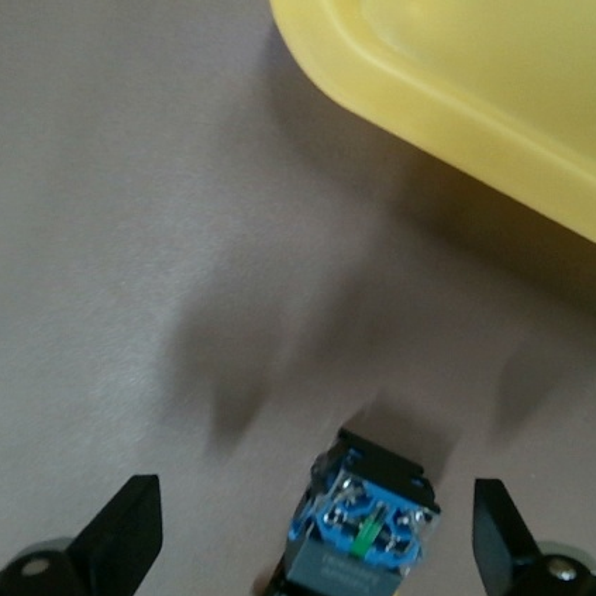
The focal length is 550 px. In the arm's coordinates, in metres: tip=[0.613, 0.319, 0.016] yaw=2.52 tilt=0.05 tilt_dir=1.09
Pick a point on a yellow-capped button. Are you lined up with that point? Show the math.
Yellow-capped button: pixel (358, 545)
Going straight down, the gripper lands at: (322, 493)
Gap right in the picture ~ 0.011 m
Gap up in the picture ~ -0.009 m
Picture right, in the arm's axes = (cos(yaw), sin(yaw)) = (cos(2.52), sin(2.52)) = (-0.813, 0.582)
Picture up, in the arm's axes = (-sin(yaw), cos(yaw)) = (-0.582, -0.813)
Move = gap right * picture right + gap up * picture up = 0.011 * (-0.813, 0.582) + (-0.009) * (-0.582, -0.813) = (-0.004, 0.014) m
Goal = tip + move = (0.613, 0.319) + (-0.004, 0.014) = (0.609, 0.333) m
Distance to move = sqrt((-0.004)**2 + 0.014**2) = 0.015 m
Lined up (within 0.02 m)? 0.015 < 0.02, so yes
